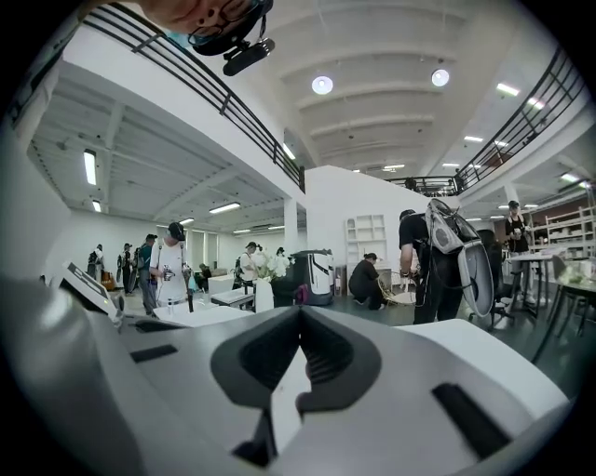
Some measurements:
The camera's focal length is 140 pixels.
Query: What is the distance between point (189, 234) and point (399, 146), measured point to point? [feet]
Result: Looks like 39.0 feet.
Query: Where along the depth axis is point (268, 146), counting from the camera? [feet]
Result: Looks like 9.6 feet.
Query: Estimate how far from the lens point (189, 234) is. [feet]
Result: 20.0 feet or so.
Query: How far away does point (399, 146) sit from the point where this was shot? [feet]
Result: Roughly 18.8 feet from the viewpoint.
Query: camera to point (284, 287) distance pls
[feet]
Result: Around 6.2 feet.
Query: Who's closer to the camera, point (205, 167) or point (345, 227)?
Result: That would be point (205, 167).
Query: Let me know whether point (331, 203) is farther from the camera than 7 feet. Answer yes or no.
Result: yes
